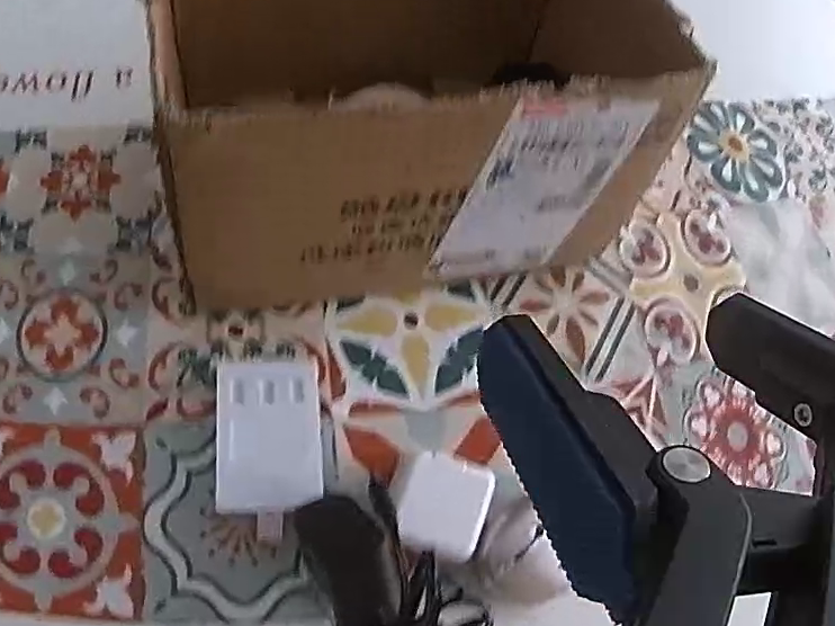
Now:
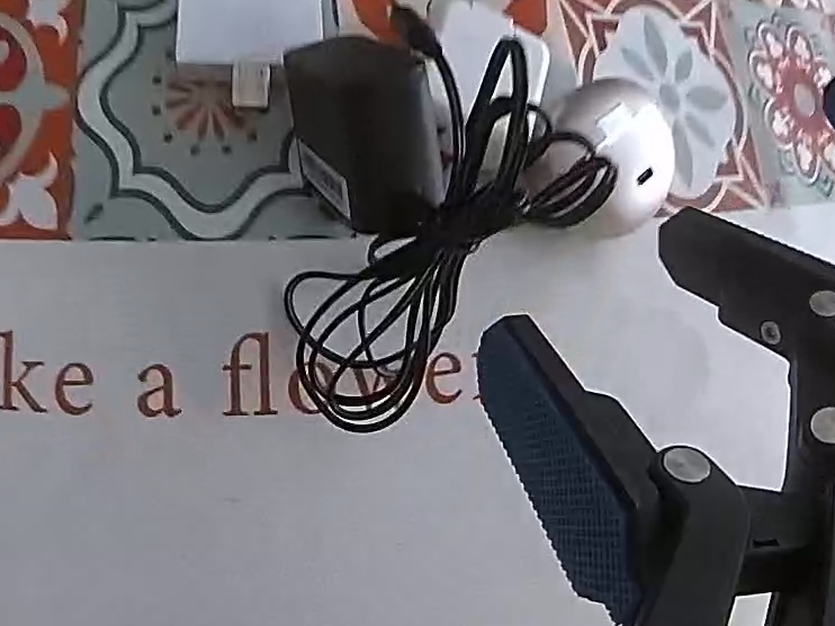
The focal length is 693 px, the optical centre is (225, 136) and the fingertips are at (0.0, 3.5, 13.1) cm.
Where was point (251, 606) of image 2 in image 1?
out of view
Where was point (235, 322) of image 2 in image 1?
out of view
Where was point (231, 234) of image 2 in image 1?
[259, 619]
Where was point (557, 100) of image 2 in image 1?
[496, 519]
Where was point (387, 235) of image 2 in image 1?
out of view
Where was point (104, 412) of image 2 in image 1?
out of view
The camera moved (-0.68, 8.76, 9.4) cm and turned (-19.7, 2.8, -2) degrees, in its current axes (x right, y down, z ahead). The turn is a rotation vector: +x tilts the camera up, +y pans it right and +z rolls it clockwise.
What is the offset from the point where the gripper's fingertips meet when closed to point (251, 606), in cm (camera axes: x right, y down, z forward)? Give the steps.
Match in image 1: out of view, so can't triangulate
Depth ~ 18.2 cm
Right of the camera ~ 0.8 cm
Down from the camera ~ 14.8 cm
From the fingertips = (right, down, depth) - fingertips = (0.8, 14.8, 18.2) - (0.0, 3.5, 13.1) = (0.8, 11.3, 5.1) cm
Would the fingertips close on that exact spot? no
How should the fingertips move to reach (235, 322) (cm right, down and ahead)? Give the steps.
Match in image 1: out of view, so can't triangulate
Depth ~ 21.3 cm
Right of the camera ~ 0.3 cm
Down from the camera ~ 5.9 cm
From the fingertips = (right, down, depth) - fingertips = (0.3, 5.9, 21.3) - (0.0, 3.5, 13.1) = (0.3, 2.4, 8.2) cm
Would the fingertips close on that exact spot? no
